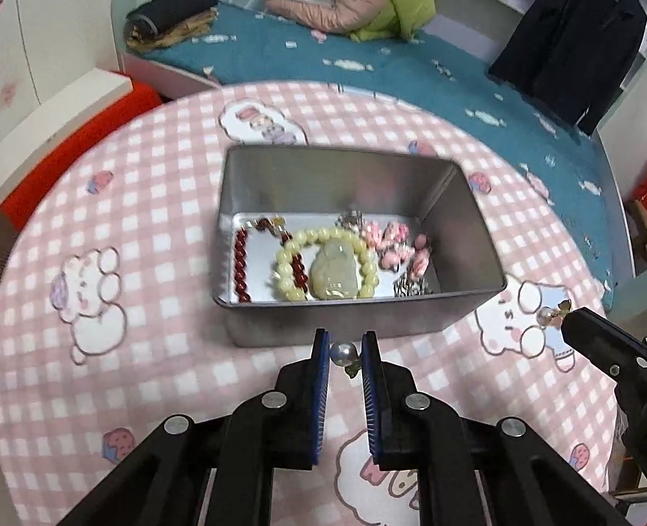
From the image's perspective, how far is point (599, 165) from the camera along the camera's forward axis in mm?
934

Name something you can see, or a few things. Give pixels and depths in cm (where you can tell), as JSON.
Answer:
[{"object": "yellow bead bracelet", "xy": [285, 270]}, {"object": "dark red bead string", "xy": [241, 269]}, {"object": "pearl earring", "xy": [343, 353], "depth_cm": 12.4}, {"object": "pink checked tablecloth", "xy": [139, 342], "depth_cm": 16.3}]

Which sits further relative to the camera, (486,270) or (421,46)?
(421,46)

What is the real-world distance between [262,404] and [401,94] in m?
0.987

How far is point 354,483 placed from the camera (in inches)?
5.70

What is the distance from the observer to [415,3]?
36.27 inches

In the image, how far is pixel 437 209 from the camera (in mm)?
206

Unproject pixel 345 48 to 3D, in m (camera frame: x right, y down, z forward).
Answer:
(0.068, -0.791, 0.969)

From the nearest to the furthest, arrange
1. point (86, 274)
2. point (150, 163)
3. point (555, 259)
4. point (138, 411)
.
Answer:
point (138, 411) < point (86, 274) < point (150, 163) < point (555, 259)

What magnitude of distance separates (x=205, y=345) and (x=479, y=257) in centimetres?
16.5

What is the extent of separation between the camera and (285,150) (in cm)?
16.6

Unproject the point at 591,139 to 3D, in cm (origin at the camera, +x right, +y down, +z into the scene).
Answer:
(134.8, -63.4, 107.7)

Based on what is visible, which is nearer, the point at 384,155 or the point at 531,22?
the point at 384,155

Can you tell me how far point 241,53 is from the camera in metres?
0.837

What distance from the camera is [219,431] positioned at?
0.073 m

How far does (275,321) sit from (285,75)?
87.7 cm

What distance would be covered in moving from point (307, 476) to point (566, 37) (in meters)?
1.532

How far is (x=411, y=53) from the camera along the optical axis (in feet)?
3.459
